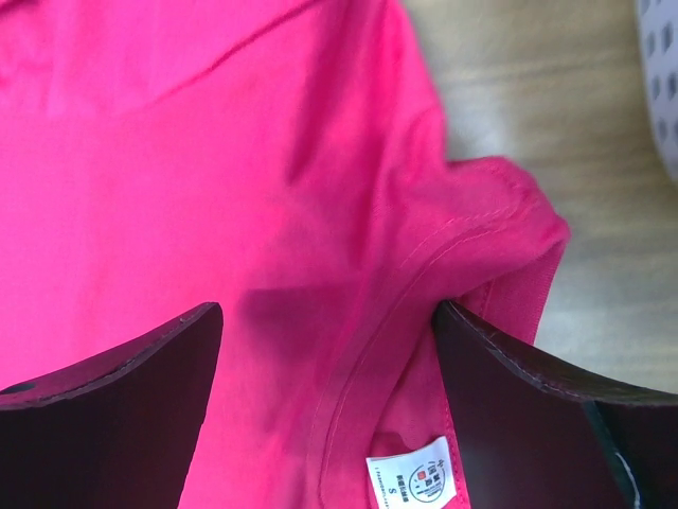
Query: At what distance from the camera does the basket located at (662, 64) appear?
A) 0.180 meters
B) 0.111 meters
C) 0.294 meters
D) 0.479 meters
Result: B)
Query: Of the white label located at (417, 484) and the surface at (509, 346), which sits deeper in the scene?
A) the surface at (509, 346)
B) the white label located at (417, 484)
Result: B)
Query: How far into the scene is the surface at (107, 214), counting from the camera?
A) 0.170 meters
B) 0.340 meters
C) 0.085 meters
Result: A)
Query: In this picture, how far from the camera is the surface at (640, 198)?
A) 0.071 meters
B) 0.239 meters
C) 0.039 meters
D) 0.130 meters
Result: D)
